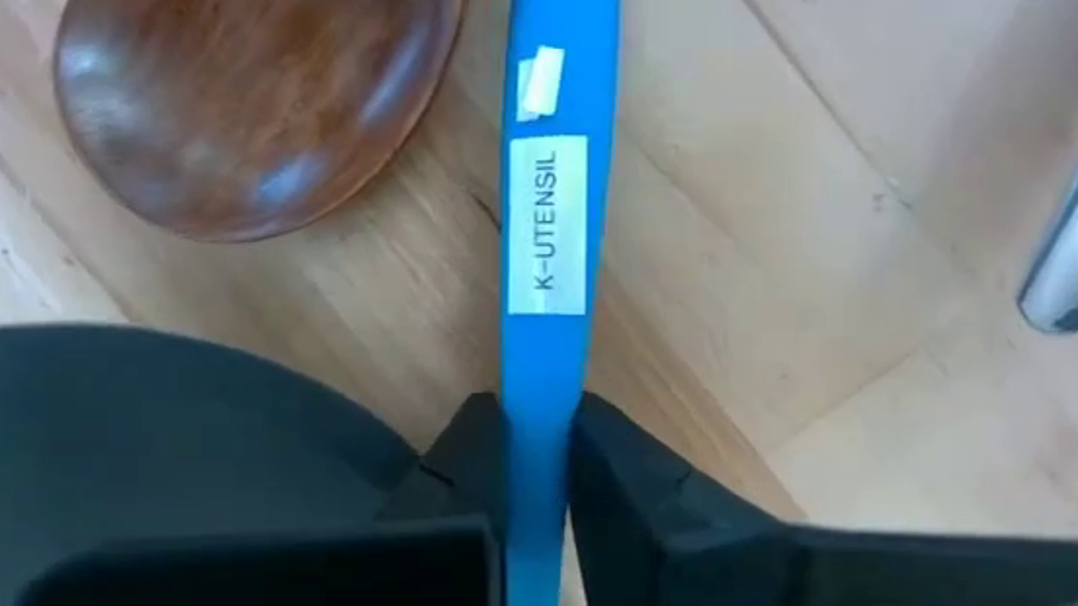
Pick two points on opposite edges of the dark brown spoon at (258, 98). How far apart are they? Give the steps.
Actual span ≈ 5.3 cm
Edge pixels: (57, 98), (430, 98)
Apparent span = 430 − 57 = 373 px
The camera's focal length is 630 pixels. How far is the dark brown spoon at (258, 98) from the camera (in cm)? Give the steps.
Distance from the camera = focal length × actual span ÷ apparent span = 630 × 5.3 ÷ 373 = 9.0 cm
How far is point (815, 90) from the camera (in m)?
0.102
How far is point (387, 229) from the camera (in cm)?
11.4
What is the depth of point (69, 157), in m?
0.119
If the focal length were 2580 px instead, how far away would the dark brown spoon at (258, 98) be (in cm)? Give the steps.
Distance from the camera = focal length × actual span ÷ apparent span = 2580 × 5.3 ÷ 373 = 36.7 cm
